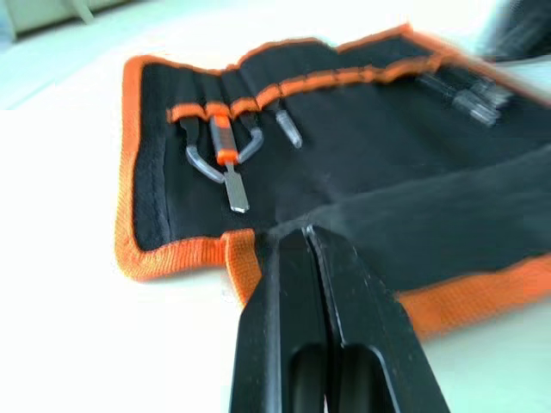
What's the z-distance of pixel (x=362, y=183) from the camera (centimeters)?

About 12.6 centimeters

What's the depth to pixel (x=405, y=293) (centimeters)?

About 9.2 centimeters

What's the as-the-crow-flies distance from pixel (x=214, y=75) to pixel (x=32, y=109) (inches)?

About 4.6 inches

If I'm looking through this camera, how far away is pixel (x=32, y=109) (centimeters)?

About 21.0 centimeters

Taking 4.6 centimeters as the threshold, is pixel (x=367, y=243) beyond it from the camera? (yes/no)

Yes

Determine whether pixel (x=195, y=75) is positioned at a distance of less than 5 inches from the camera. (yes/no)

No

